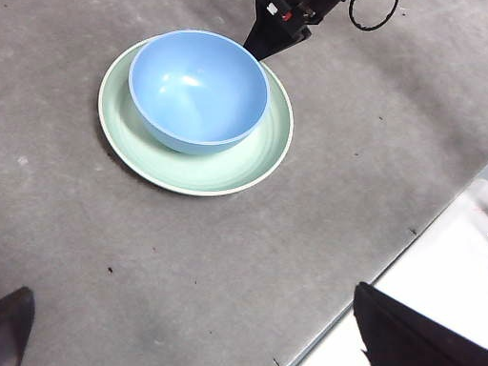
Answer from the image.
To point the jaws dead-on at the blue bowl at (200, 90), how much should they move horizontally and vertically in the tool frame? 0.4cm to the right / 0.8cm up
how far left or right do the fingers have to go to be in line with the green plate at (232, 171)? 3.6cm to the right
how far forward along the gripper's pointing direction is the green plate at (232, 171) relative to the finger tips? 31.9cm
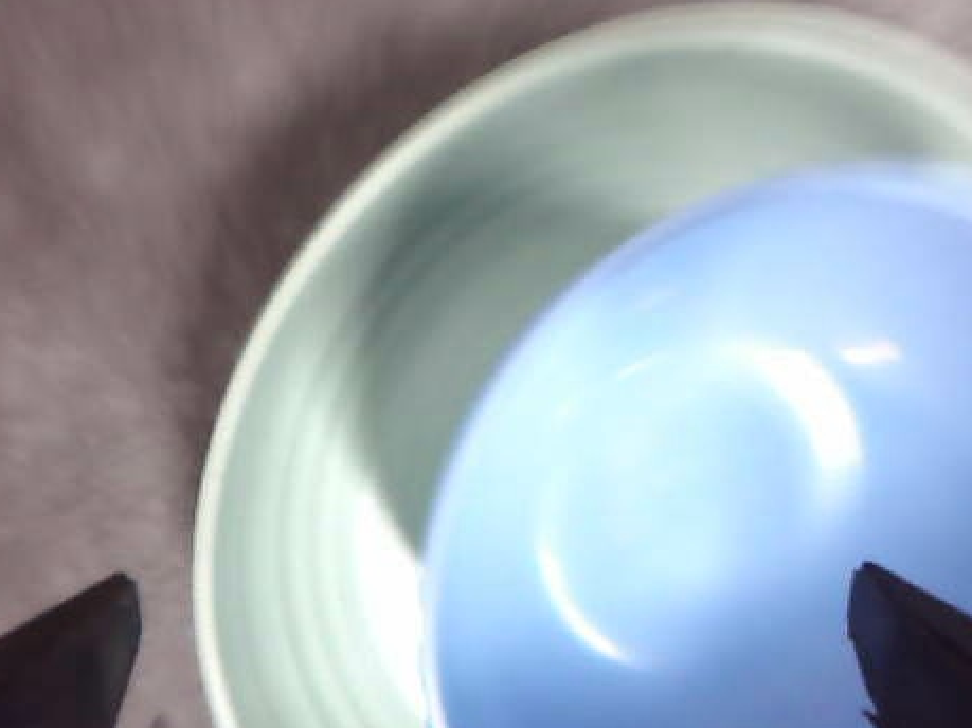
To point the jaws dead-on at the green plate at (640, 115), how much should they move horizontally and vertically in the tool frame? 2.6cm to the right / 5.1cm up
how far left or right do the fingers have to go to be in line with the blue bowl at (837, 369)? 6.9cm to the right
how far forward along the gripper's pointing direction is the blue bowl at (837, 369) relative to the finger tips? 8.2cm
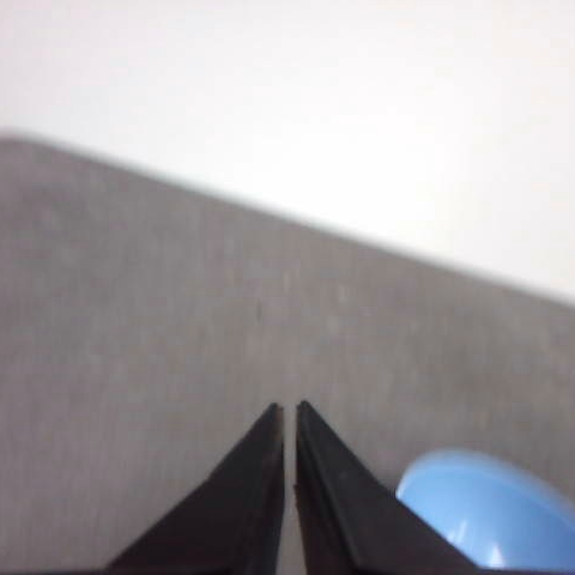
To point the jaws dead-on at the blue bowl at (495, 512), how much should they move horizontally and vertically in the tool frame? 12.2cm to the right / 17.0cm down
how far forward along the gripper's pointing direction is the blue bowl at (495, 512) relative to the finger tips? 15.5cm
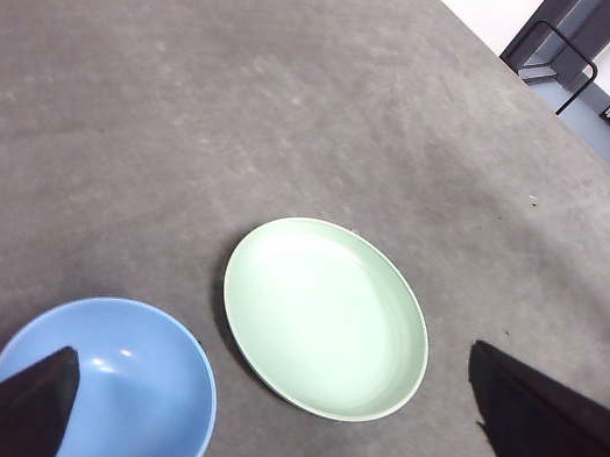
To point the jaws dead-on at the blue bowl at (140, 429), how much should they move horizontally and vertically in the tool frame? 9.5cm to the left / 18.4cm down
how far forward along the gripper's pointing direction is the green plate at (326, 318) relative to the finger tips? 32.7cm
